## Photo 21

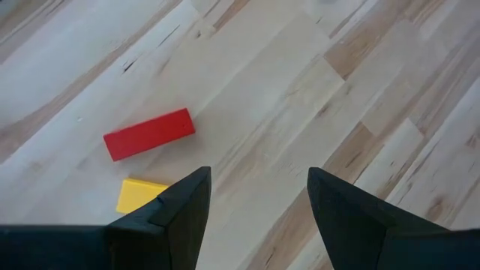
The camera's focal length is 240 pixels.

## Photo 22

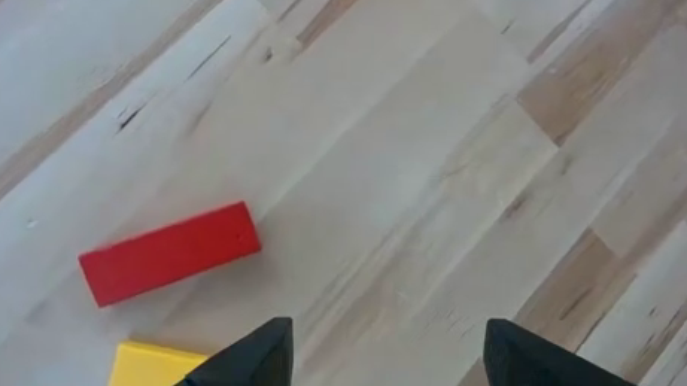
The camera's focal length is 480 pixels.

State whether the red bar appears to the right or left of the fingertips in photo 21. left
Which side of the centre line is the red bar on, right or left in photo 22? left
